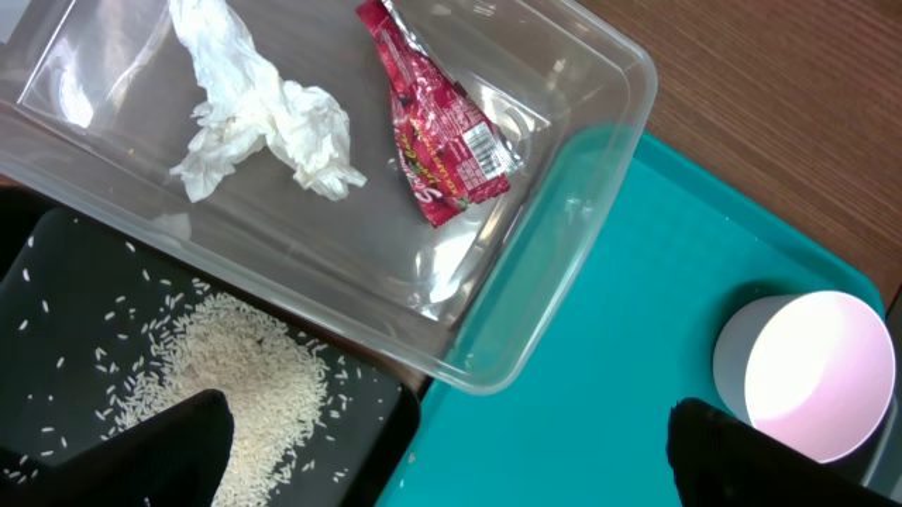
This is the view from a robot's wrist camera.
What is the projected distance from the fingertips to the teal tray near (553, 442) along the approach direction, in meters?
0.171 m
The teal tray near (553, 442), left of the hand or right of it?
Right
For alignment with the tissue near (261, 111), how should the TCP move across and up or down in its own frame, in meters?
Left: 0.101 m; up: 0.034 m
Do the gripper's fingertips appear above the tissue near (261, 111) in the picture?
No
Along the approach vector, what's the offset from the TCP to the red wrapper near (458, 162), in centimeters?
21.1 cm
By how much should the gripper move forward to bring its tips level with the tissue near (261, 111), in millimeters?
180 mm
